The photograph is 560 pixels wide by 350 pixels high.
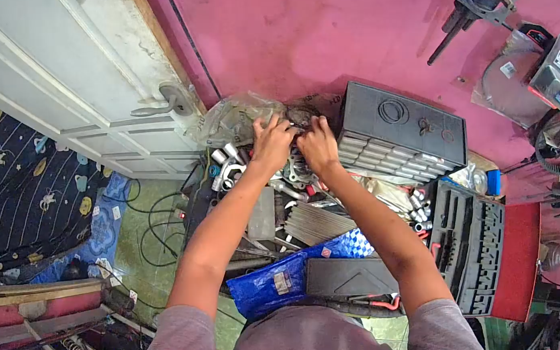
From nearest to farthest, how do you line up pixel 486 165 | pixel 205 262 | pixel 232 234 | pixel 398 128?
1. pixel 205 262
2. pixel 232 234
3. pixel 398 128
4. pixel 486 165

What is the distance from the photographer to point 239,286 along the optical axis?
20.49 inches

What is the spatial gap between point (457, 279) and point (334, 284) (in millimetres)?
389

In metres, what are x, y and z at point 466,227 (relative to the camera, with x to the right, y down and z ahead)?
(0.557, 0.143, 0.574)

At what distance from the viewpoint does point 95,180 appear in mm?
1375

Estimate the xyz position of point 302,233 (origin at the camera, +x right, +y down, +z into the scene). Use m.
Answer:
(0.053, 0.140, 0.582)

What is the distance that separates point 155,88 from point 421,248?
63.5 centimetres

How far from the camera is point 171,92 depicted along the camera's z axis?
524 millimetres

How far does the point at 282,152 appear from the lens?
521mm

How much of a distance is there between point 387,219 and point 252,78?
47.4cm

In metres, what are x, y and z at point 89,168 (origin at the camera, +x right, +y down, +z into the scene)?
(-1.235, -0.074, 1.267)

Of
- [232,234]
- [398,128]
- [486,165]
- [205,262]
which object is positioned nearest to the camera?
[205,262]

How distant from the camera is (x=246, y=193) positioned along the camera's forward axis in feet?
1.477

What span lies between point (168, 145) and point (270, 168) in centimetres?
60.5

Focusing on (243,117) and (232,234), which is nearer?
(232,234)

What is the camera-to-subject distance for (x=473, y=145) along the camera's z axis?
1.951 ft

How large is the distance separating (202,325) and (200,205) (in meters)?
0.407

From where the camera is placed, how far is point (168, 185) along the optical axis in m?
1.468

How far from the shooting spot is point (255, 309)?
521 mm

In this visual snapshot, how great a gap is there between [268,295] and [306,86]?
518 millimetres

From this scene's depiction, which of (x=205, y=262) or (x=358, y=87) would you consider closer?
(x=205, y=262)

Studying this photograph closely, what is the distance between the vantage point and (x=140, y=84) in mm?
505

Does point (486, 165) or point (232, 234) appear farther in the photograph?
point (486, 165)
